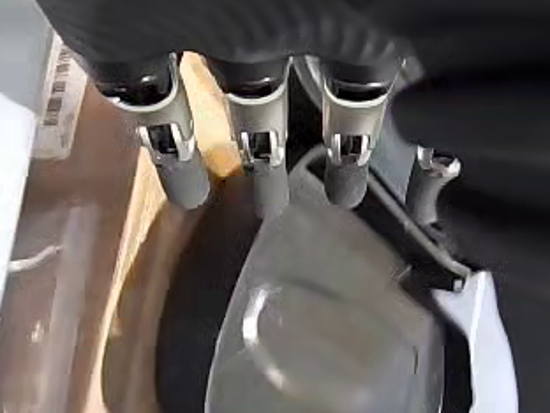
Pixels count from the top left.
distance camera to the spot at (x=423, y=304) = 45.0 centimeters.
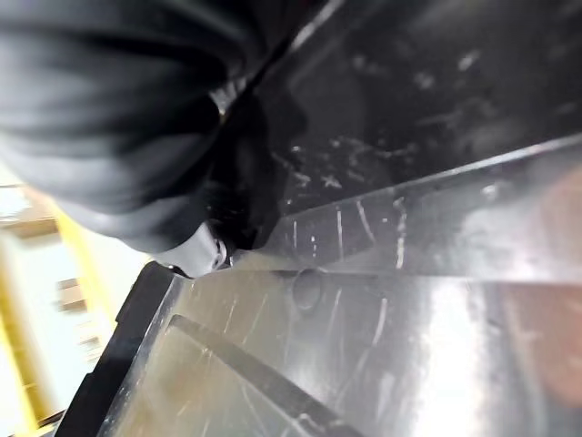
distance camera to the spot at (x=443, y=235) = 6.3 centimeters.
